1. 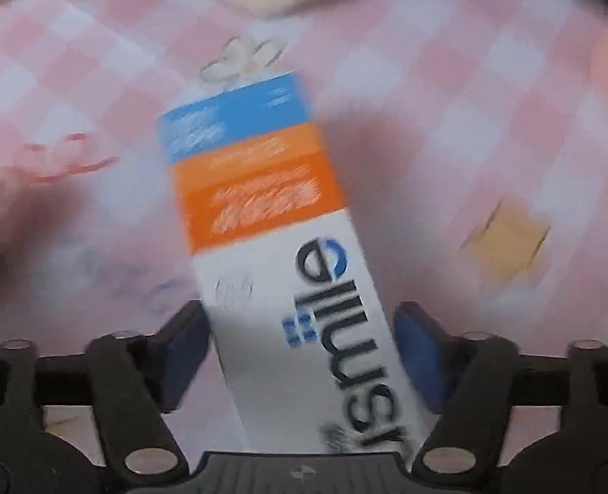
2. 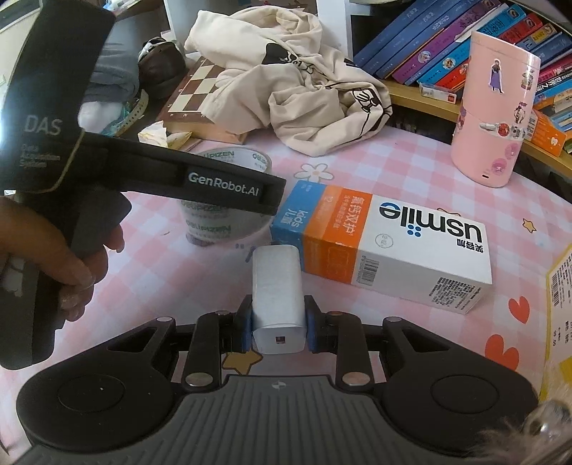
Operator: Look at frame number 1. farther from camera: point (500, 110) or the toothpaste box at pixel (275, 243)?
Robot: point (500, 110)
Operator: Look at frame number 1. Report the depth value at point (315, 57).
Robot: 22.4 cm
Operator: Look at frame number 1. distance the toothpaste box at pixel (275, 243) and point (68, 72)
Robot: 17.3 cm
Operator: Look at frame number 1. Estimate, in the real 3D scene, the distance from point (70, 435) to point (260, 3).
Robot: 21.3 cm
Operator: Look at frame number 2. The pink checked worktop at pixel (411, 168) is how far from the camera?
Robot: 25.6 cm
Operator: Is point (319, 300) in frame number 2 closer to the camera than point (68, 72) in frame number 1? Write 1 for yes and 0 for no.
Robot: 1
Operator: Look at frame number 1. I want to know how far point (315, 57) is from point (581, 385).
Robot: 19.2 cm
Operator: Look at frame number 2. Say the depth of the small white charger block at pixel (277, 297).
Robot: 11.8 cm
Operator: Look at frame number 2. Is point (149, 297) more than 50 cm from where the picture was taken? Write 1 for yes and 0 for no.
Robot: 0
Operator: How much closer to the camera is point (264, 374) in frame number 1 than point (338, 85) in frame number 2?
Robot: 15.1 cm
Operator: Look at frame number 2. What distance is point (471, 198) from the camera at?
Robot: 21.8 cm
